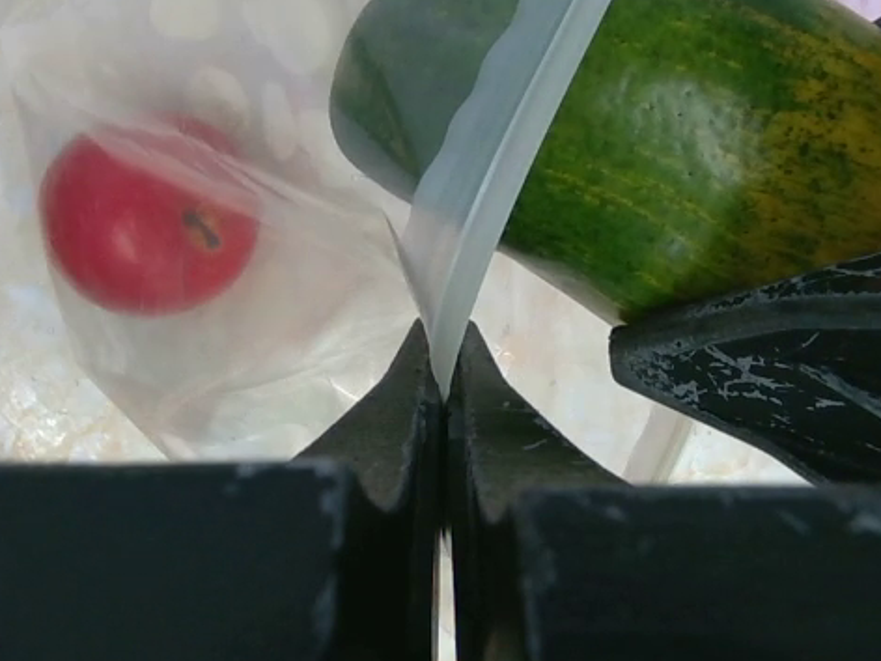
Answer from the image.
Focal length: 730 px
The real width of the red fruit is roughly 8.9 cm.
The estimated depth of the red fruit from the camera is 31.5 cm.
